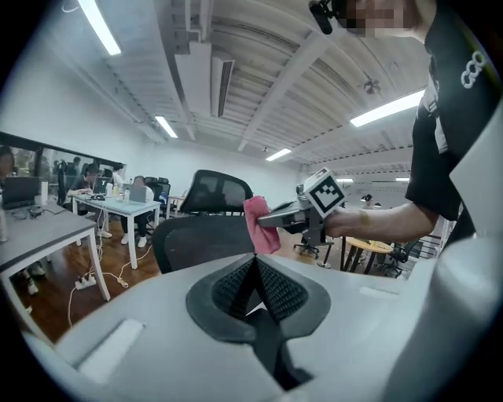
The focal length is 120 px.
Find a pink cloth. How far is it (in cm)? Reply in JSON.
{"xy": [264, 238], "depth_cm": 26.8}
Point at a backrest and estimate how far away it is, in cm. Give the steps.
Position in the image: (215, 191)
Endpoints: (215, 172), (216, 212)
Span in pixels = sqrt((216 - 215)^2 + (212 - 172)^2) = 40 px
Actual span: about 14.5 cm
Distance = focal length * actual span / span in pixels = 120 * 14.5 / 40 = 43.5 cm
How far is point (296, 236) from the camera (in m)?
3.539
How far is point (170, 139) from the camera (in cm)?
335.9
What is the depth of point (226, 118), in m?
2.619
